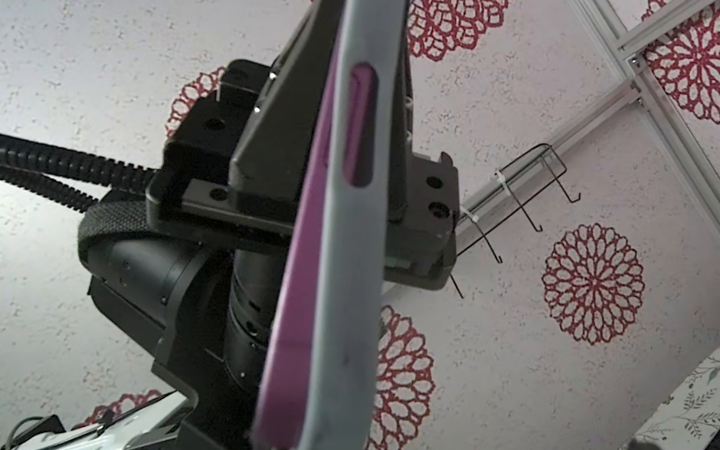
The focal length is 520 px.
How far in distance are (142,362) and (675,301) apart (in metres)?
0.768

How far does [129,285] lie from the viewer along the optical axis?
0.248m

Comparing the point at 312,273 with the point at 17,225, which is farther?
the point at 17,225

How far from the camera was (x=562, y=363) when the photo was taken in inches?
29.26

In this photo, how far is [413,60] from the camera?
75.2 cm

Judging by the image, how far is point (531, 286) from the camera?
29.35 inches

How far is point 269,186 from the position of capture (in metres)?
0.162

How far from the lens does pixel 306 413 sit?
0.086 meters

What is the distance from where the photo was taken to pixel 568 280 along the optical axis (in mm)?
747

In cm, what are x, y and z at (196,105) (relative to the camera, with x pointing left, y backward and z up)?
(5.7, -19.8, 4.1)

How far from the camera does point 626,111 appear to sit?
75.4 cm

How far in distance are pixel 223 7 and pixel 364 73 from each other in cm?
72.6

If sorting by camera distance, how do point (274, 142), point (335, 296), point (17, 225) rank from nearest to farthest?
point (335, 296) < point (274, 142) < point (17, 225)

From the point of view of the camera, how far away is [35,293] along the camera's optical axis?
73.4 cm

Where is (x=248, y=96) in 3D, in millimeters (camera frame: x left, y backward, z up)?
(39, -198, 45)

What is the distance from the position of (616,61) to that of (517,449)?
0.574 metres

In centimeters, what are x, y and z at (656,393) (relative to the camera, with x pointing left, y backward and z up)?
(-45.8, -74.3, -24.5)

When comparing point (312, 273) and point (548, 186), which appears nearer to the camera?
point (312, 273)

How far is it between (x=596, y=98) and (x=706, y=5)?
0.222 metres

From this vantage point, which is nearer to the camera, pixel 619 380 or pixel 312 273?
pixel 312 273

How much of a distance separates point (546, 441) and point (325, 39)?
74.3cm

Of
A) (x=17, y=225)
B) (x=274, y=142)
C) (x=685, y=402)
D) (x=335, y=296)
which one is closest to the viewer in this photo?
(x=335, y=296)

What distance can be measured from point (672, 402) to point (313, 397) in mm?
752
